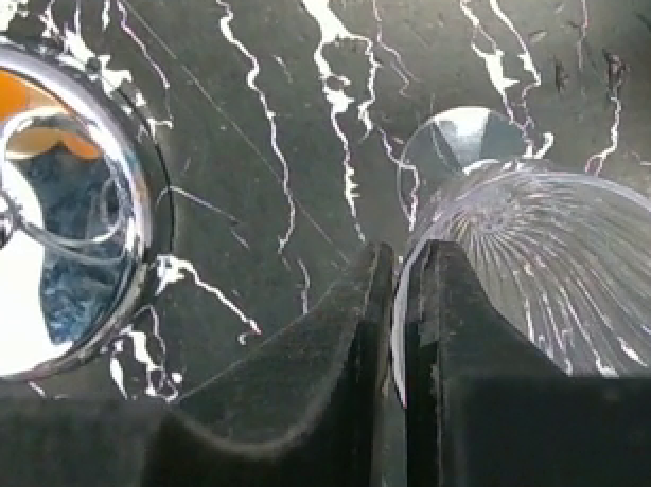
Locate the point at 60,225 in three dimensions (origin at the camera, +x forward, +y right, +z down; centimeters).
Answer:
(35.2, -10.4, -0.8)

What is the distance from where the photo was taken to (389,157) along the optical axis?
33.9 centimetres

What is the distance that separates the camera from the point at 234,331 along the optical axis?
0.37 metres

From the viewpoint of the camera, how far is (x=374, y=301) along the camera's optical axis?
11.3cm

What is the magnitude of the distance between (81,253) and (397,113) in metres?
0.14

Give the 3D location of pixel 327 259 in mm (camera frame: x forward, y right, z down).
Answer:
(355, 2, 6)

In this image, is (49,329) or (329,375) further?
(49,329)

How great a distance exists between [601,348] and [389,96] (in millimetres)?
203

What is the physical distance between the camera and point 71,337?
1.193ft

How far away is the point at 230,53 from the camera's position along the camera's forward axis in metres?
0.34

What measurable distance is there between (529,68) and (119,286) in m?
0.19

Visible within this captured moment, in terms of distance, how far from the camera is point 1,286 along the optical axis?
0.36m

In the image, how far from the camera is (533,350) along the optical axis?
0.09 metres

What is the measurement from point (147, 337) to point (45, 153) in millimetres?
90

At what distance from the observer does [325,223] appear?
0.35 meters

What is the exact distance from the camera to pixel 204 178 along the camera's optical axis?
0.36m

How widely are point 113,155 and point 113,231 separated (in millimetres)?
31

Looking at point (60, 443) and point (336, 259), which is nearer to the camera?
point (60, 443)

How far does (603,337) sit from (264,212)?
0.22 meters

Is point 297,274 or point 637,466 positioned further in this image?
point 297,274

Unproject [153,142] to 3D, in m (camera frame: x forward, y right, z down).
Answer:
(0.355, -0.070, -0.042)

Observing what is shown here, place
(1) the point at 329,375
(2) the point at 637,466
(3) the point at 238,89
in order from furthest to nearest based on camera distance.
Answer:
(3) the point at 238,89, (1) the point at 329,375, (2) the point at 637,466

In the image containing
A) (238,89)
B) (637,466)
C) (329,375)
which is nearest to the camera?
(637,466)
